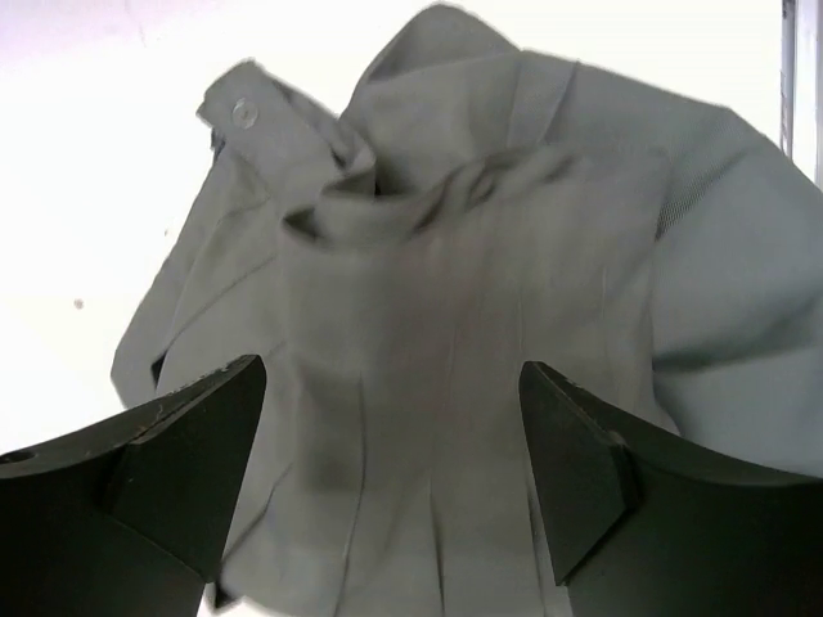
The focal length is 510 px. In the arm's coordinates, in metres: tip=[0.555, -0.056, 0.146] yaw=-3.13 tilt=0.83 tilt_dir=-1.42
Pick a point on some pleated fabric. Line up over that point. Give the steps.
Pleated fabric: pixel (437, 270)
Going straight down, the gripper lands at: (419, 346)
Error right in the image ≈ 0.006 m
Error up in the image ≈ 0.032 m
Image right, in the arm's axes = (cos(yaw), sin(yaw)) = (cos(-3.13), sin(-3.13)) = (-1.000, -0.012)
Image up, in the arm's axes = (-sin(yaw), cos(yaw)) = (0.012, -1.000)
Move = error right × image right + error up × image up = 0.006 × (-1.000, -0.012) + 0.032 × (0.012, -1.000) = (-0.006, -0.032) m
Goal = tip + move = (0.555, -0.056) + (-0.006, -0.032) = (0.549, -0.088) m
Distance to move = √((-0.006)² + (-0.032)²) = 0.033 m
Lined up already (within 0.02 m)? 0.033 ≥ 0.02, so no
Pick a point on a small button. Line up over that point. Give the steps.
Small button: pixel (238, 112)
Going straight down, the gripper lands at: (419, 346)
Error right in the image ≈ -0.104 m
Error up in the image ≈ 0.116 m
Image right, in the arm's axes = (cos(yaw), sin(yaw)) = (cos(-3.13), sin(-3.13)) = (-1.000, -0.012)
Image up, in the arm's axes = (-sin(yaw), cos(yaw)) = (0.012, -1.000)
Move = error right × image right + error up × image up = -0.104 × (-1.000, -0.012) + 0.116 × (0.012, -1.000) = (0.105, -0.115) m
Goal = tip + move = (0.555, -0.056) + (0.105, -0.115) = (0.660, -0.171) m
Distance to move = √(0.105² + (-0.115)²) = 0.156 m
Lined up already (within 0.02 m)? 0.156 ≥ 0.02, so no
